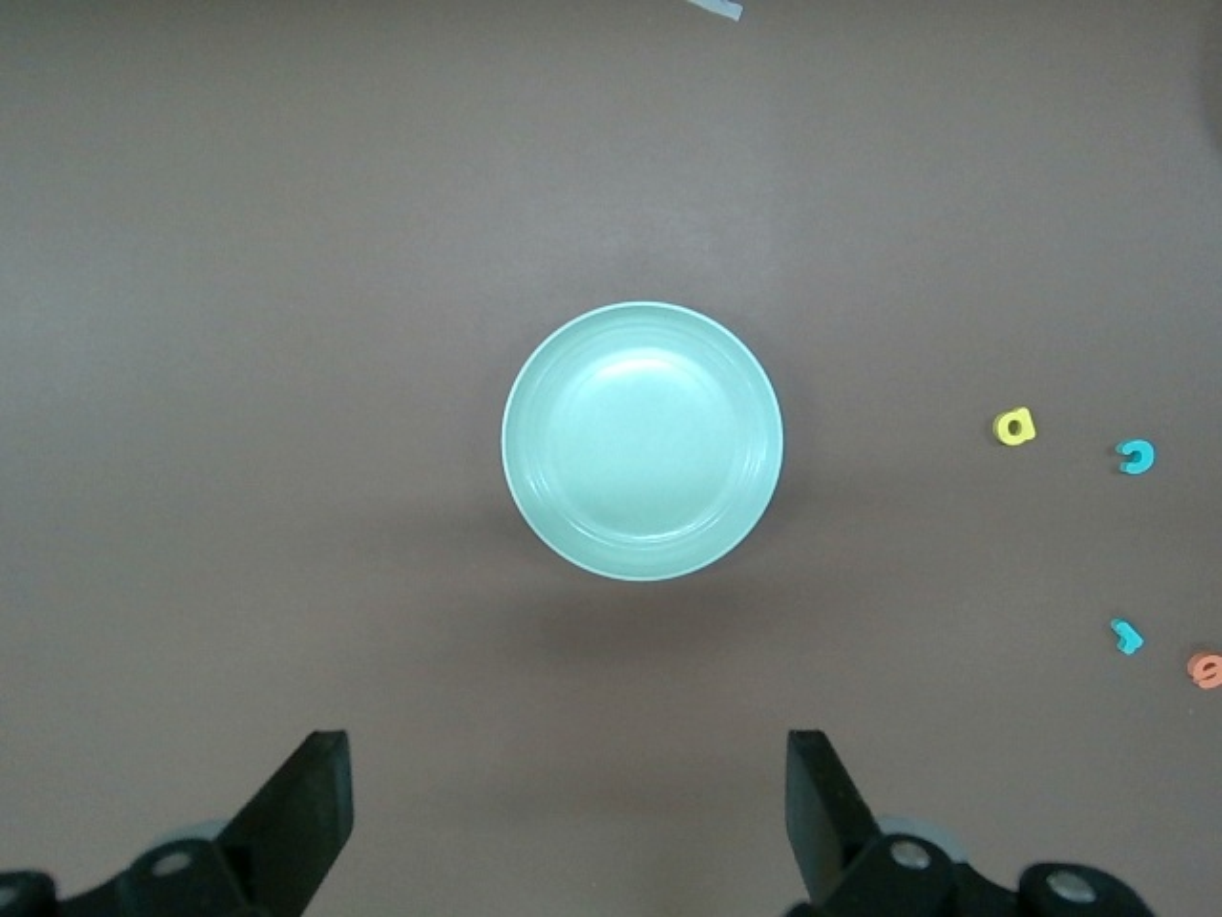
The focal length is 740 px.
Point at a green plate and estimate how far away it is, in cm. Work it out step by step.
Position in the image: (642, 438)
Edge pixels: (503, 441), (781, 441)
Span in pixels = 781 - 503 = 278 px
Real span ~ 19.5 cm
Distance from the camera = focal length * real span / span in pixels = 740 * 19.5 / 278 = 51.9 cm
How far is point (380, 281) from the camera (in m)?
0.531
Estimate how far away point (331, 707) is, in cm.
57.7
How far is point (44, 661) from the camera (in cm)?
57.8
